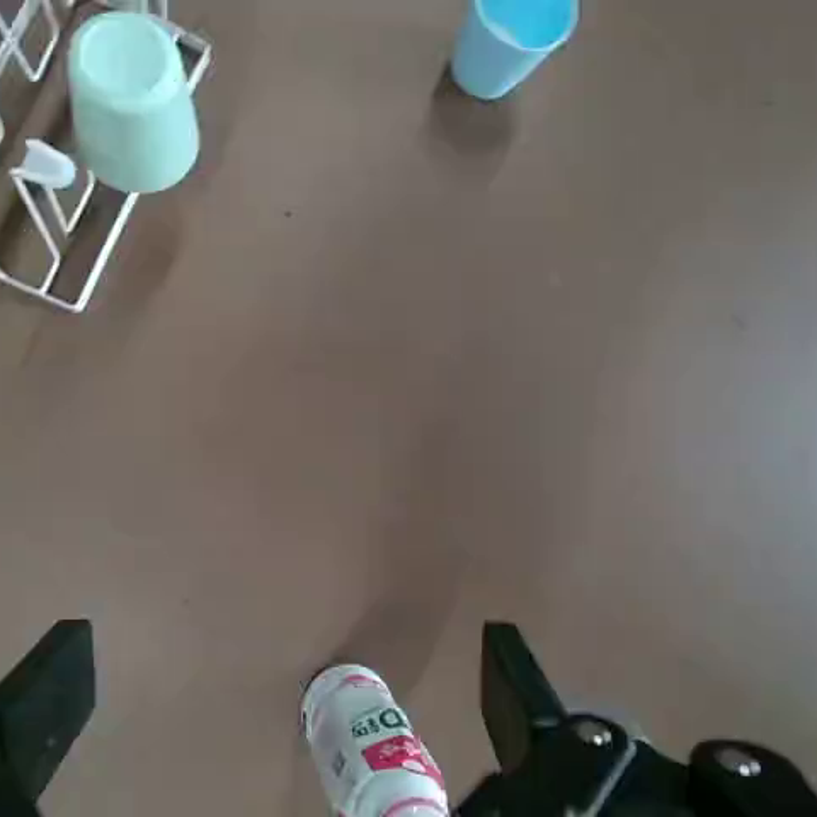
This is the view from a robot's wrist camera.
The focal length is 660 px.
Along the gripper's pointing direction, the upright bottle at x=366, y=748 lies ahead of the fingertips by 19.2 centimetres.
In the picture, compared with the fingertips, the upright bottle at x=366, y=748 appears lower.
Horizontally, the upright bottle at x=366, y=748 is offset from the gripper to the right.
